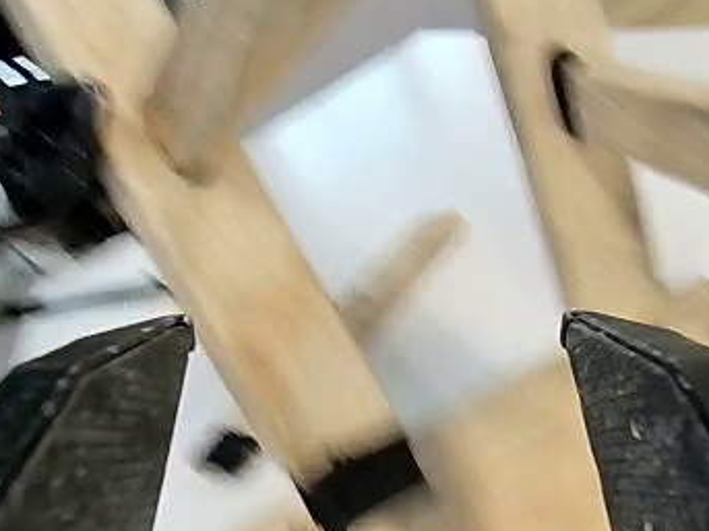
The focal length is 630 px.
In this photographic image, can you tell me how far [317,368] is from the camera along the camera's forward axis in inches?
8.52

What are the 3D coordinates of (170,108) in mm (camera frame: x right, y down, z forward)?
(-58, -49, 204)

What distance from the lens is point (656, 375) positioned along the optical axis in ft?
0.23

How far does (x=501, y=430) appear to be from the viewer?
0.878 feet

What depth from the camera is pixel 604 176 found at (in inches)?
9.55

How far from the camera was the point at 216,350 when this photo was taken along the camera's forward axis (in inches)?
8.30

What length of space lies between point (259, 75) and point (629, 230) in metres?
0.16

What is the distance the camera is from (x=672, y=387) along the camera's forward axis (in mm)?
66

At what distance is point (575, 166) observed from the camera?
0.790 feet

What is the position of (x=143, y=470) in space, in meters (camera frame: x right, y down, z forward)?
(-0.028, 0.028, 0.083)

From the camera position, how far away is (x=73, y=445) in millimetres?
65

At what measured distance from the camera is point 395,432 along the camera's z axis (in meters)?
0.22

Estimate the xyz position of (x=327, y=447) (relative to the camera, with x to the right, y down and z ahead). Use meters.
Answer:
(-0.009, 0.063, 0.211)
